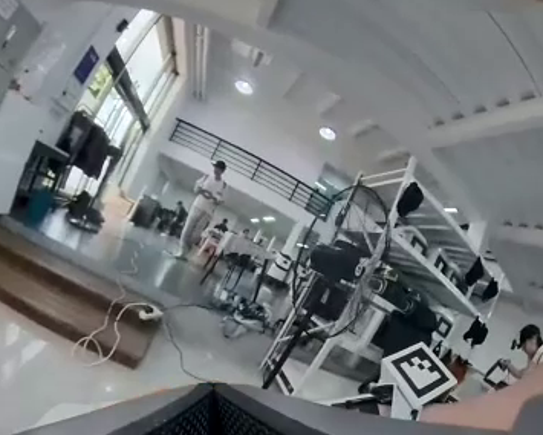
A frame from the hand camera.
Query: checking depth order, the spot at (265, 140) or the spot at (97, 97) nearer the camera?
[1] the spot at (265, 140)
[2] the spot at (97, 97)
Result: [2] the spot at (97, 97)
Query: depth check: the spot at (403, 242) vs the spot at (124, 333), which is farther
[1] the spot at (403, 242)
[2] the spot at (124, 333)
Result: [1] the spot at (403, 242)
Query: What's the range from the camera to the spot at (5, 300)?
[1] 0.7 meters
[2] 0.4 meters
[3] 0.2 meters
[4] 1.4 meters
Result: [1] 0.7 meters
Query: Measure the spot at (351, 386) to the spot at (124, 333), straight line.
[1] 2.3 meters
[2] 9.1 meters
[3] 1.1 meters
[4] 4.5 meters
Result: [1] 2.3 meters
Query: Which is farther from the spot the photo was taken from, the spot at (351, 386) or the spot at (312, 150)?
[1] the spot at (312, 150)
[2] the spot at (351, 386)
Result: [1] the spot at (312, 150)
